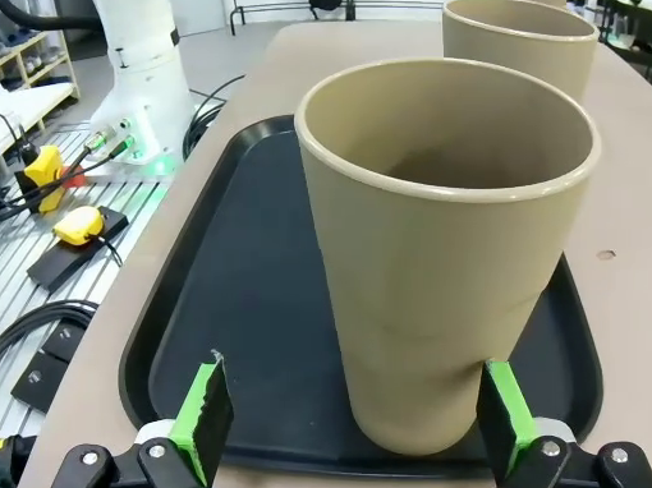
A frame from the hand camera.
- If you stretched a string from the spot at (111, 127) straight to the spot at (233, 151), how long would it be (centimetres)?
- 37.4 centimetres
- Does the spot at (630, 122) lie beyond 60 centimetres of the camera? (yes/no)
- no
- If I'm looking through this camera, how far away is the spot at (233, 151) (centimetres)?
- 41.4 centimetres
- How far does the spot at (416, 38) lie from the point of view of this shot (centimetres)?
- 66.1 centimetres
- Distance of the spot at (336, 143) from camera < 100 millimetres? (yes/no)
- no
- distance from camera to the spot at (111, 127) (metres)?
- 0.668 metres
